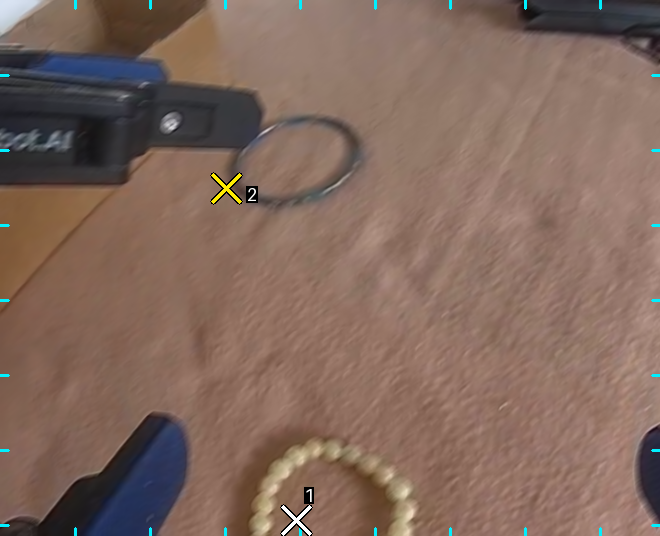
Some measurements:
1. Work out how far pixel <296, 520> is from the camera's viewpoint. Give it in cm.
About 18.9 cm
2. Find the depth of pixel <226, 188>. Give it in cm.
About 29.3 cm
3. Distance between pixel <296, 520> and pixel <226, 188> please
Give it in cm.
About 17.6 cm
